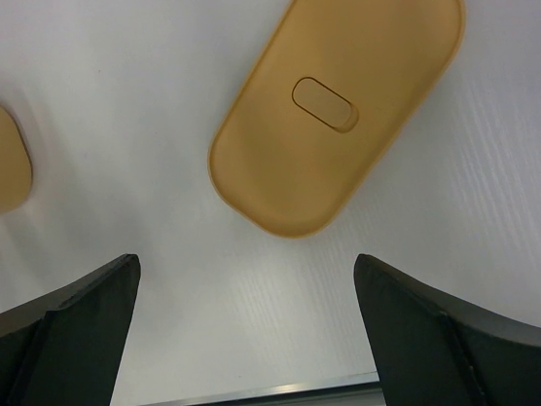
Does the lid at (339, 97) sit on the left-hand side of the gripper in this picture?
no
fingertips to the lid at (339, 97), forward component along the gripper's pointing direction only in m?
approx. 0.132 m
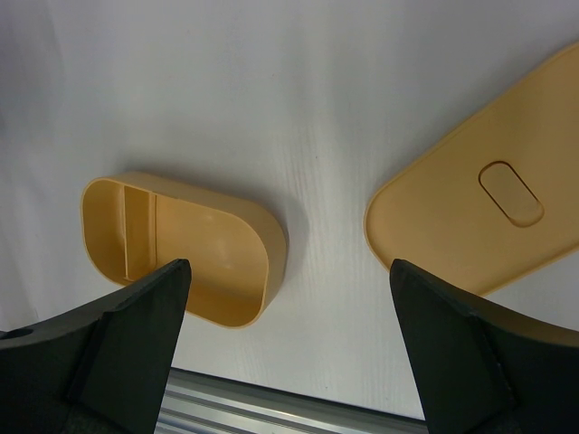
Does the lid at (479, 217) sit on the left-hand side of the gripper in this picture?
no
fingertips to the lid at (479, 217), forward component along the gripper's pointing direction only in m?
approx. 0.067 m
